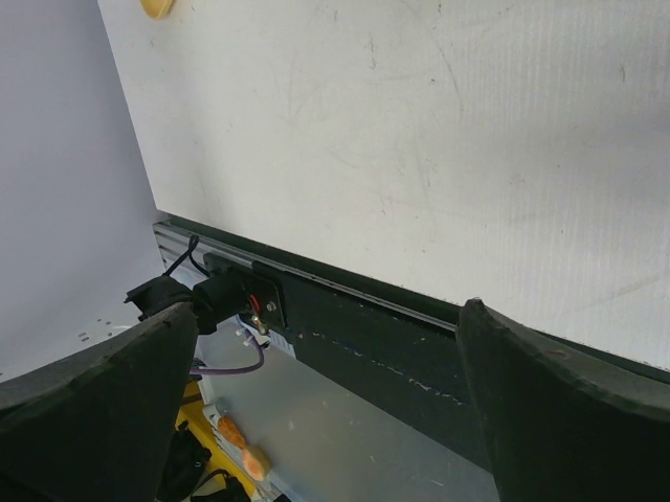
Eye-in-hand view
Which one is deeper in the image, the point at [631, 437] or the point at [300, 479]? the point at [300, 479]
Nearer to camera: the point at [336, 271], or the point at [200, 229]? the point at [336, 271]
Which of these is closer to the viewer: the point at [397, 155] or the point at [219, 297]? the point at [397, 155]
